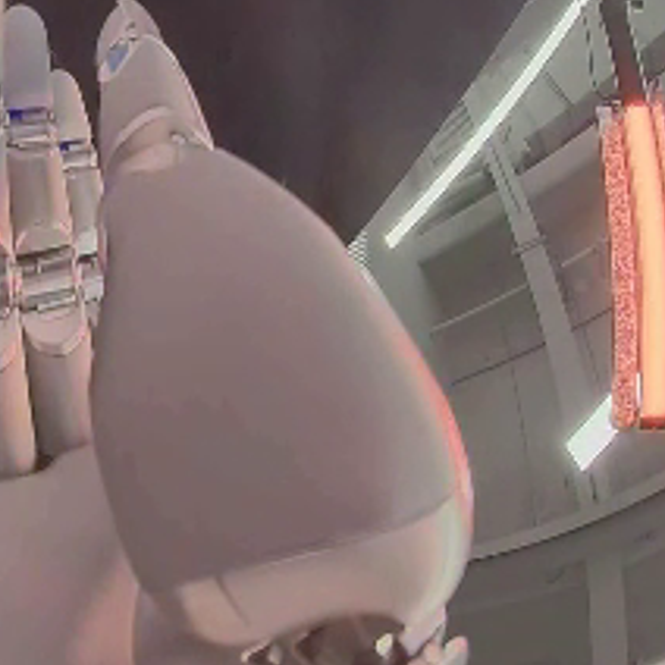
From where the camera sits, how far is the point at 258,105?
1192 mm

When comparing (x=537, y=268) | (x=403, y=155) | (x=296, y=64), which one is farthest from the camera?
(x=537, y=268)

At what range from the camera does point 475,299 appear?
323.0 cm

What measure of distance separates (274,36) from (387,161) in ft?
1.777

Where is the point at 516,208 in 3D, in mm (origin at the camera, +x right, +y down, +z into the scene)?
(1231, -567, 2729)

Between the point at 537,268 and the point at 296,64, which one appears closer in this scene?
the point at 296,64

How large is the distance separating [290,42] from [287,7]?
0.084m

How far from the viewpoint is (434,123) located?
140.8cm

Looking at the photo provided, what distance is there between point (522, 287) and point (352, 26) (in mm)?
2308

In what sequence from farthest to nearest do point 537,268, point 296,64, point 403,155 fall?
point 537,268
point 403,155
point 296,64

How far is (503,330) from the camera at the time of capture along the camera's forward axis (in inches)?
123.41

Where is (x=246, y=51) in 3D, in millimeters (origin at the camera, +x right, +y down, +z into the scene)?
(-222, -641, 1087)

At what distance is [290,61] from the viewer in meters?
1.143

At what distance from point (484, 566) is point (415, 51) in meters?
1.601

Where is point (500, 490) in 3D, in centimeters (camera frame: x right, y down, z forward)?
(120.6, 91.5, 301.7)

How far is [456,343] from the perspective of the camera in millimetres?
3284

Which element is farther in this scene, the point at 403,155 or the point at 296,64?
the point at 403,155

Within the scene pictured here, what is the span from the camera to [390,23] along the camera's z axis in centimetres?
117.3

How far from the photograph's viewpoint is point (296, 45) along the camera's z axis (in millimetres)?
1122

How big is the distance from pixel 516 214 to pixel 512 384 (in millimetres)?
949

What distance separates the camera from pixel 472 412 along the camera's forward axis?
3193mm

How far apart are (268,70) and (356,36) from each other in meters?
0.286
